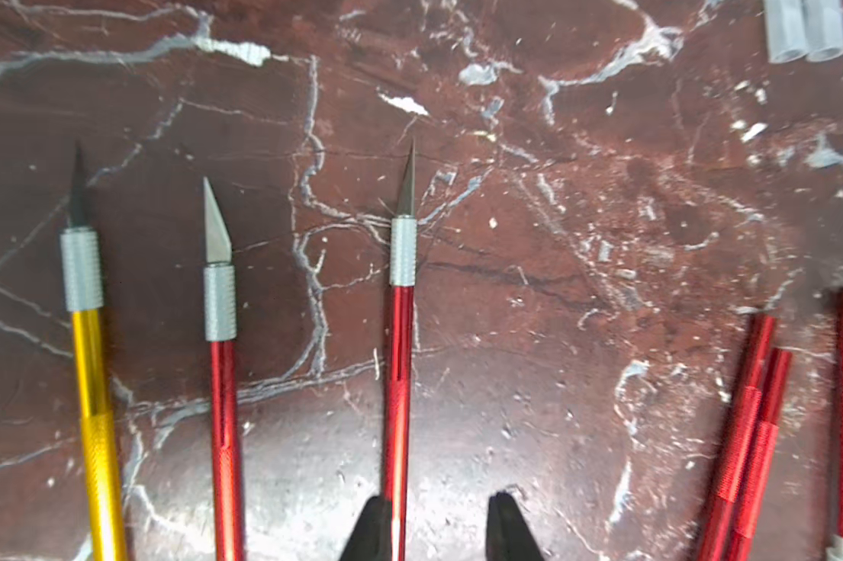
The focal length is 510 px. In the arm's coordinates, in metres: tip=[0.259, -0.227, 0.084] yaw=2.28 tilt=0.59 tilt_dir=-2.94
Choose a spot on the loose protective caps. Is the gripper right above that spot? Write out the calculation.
Loose protective caps: pixel (825, 7)
Going straight down, the gripper lands at: (368, 404)
Gap right in the picture ≈ 0.182 m
Gap up in the picture ≈ 0.137 m
Picture right, in the arm's axes = (cos(yaw), sin(yaw)) = (cos(2.28), sin(2.28)) = (-0.651, 0.759)
Picture up, in the arm's axes = (-sin(yaw), cos(yaw)) = (-0.759, -0.651)
Move = gap right × picture right + gap up × picture up = 0.182 × (-0.651, 0.759) + 0.137 × (-0.759, -0.651) = (-0.222, 0.049) m
Goal = tip + move = (0.259, -0.227) + (-0.222, 0.049) = (0.037, -0.178) m
Length of the move = √((-0.222)² + 0.049²) = 0.227 m
Lined up (within 0.02 m)? 0.227 ≥ 0.02, so no
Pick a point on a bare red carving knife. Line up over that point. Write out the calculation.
Bare red carving knife: pixel (400, 388)
Going straight down, the gripper lands at: (368, 404)
Gap right in the picture ≈ 0.010 m
Gap up in the picture ≈ 0.005 m
Picture right, in the arm's axes = (cos(yaw), sin(yaw)) = (cos(2.28), sin(2.28)) = (-0.651, 0.759)
Picture up, in the arm's axes = (-sin(yaw), cos(yaw)) = (-0.759, -0.651)
Move = gap right × picture right + gap up × picture up = 0.010 × (-0.651, 0.759) + 0.005 × (-0.759, -0.651) = (-0.010, 0.004) m
Goal = tip + move = (0.259, -0.227) + (-0.010, 0.004) = (0.249, -0.223) m
Length of the move = √((-0.010)² + 0.004²) = 0.011 m
Lined up to begin with (within 0.02 m)? 0.011 < 0.02, so yes
